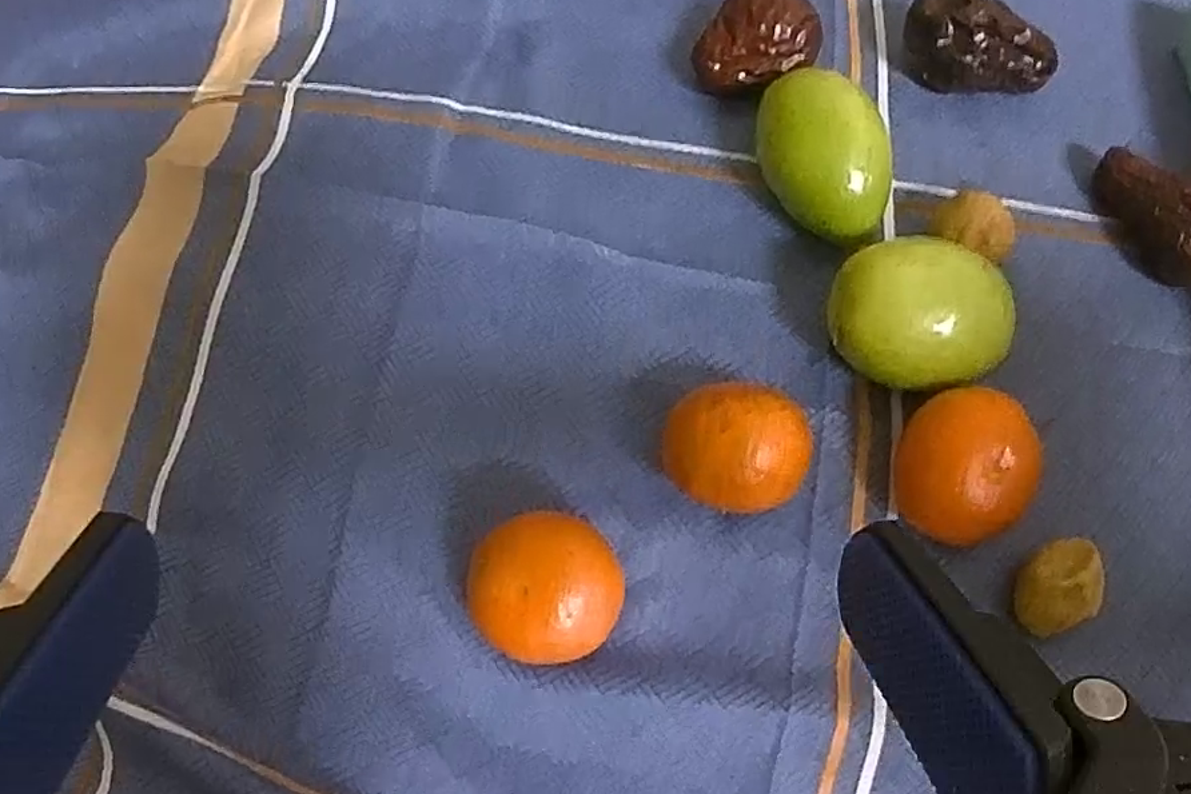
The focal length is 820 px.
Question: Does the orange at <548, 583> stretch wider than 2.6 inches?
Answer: Nope.

